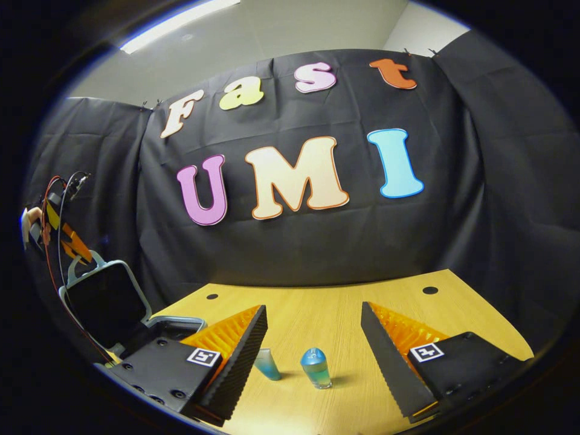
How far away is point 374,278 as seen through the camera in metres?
0.671

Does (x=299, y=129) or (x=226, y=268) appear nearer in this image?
(x=299, y=129)

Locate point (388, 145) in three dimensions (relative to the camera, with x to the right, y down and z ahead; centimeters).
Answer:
(37.8, -32.5, 64.7)

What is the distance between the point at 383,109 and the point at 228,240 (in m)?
0.940

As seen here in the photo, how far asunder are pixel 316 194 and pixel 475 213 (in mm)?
711

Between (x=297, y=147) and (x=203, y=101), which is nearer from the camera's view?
(x=297, y=147)

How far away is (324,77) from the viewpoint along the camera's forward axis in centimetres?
73.4

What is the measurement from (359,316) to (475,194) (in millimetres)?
749

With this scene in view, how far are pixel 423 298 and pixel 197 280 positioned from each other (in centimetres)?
103.3

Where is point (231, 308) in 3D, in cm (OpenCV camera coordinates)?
(-22.4, 37.4, 62.5)

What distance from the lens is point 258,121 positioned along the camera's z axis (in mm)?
781

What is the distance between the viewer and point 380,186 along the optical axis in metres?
0.655

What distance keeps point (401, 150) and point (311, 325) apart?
76.9cm

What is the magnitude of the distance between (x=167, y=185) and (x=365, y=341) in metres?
1.150

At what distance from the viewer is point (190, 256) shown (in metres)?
0.898

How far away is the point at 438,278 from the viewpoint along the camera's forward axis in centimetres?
54.0

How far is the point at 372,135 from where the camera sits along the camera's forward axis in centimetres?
66.4

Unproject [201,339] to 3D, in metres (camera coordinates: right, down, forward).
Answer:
(-0.056, 0.081, 0.086)

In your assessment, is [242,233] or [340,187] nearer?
[340,187]

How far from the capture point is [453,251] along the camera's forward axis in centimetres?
58.9

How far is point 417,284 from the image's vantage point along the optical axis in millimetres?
549
